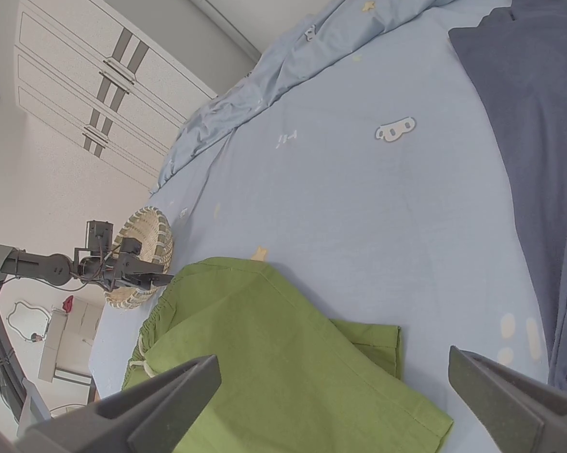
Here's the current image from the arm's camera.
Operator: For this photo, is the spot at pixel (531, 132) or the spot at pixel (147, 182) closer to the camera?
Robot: spot at pixel (531, 132)
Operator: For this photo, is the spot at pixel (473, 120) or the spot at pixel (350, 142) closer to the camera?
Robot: spot at pixel (473, 120)
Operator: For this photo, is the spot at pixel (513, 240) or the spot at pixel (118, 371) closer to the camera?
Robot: spot at pixel (513, 240)
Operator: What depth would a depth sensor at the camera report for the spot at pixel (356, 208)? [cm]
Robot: 25.4
